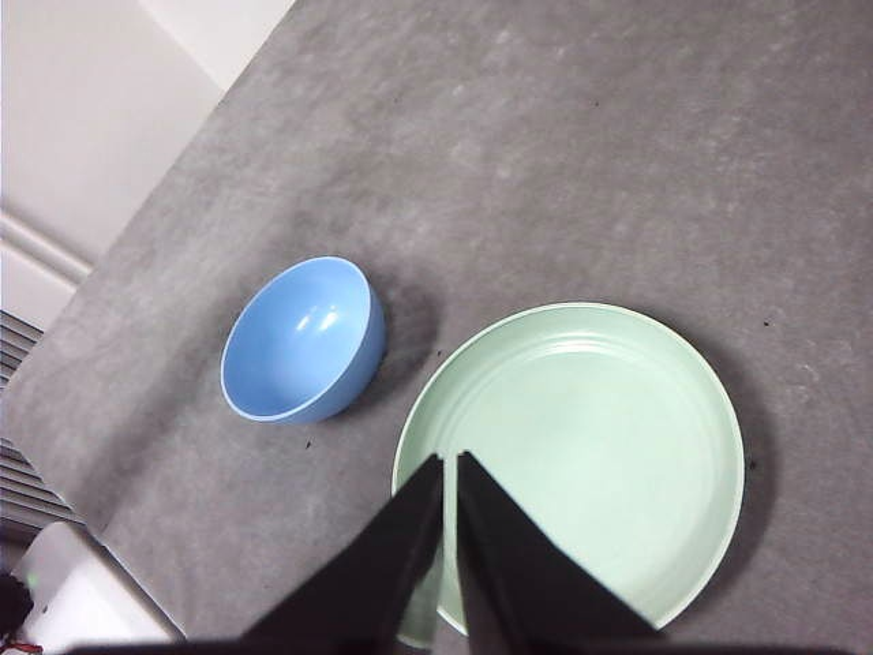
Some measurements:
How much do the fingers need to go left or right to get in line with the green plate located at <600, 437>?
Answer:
Right 3.5 in
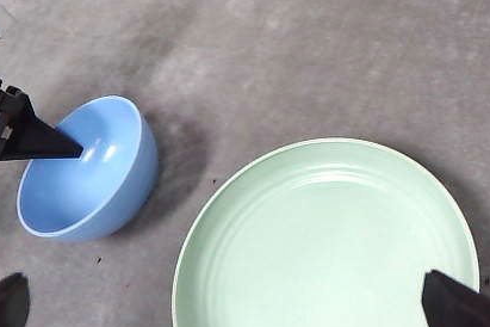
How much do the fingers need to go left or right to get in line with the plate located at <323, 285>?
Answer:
Right 2.5 in
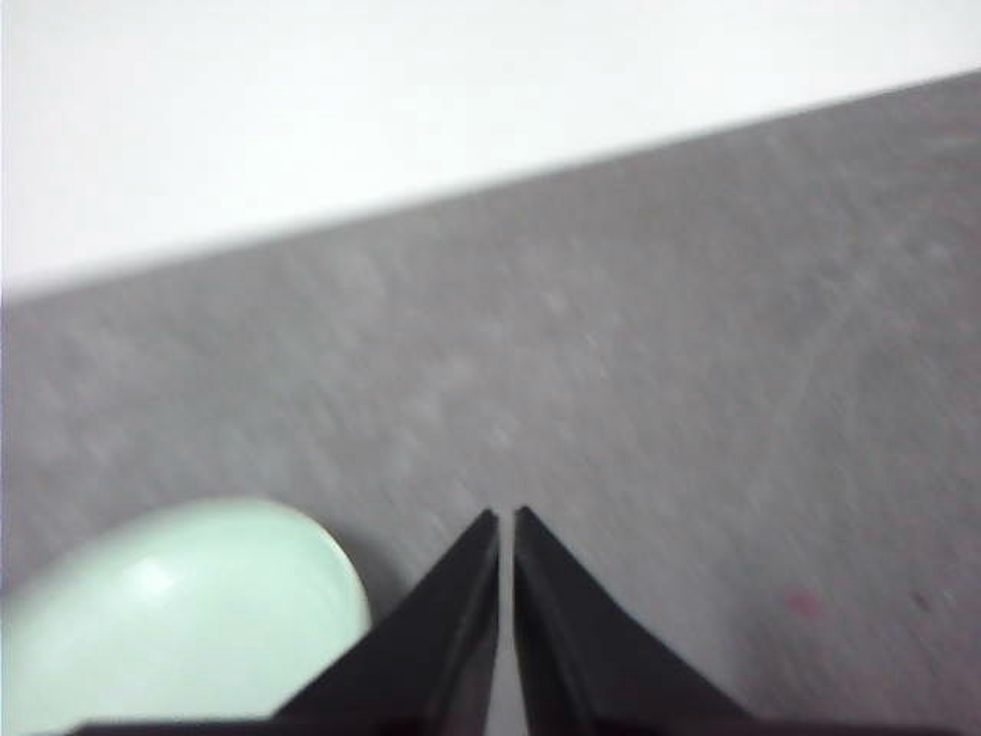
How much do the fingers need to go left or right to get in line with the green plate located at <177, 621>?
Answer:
Left 5.9 in
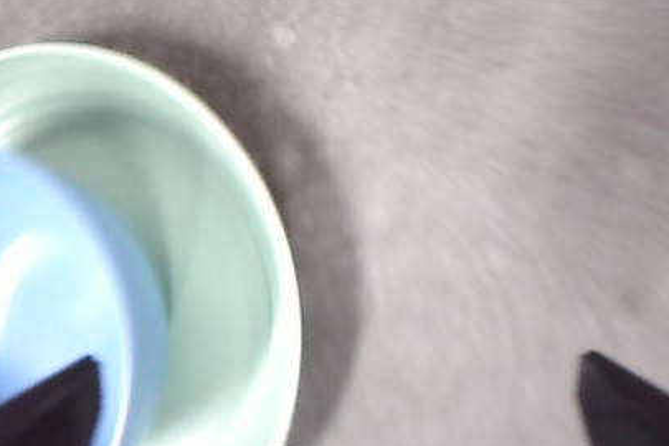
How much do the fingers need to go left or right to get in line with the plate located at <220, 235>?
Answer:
Left 1.7 in
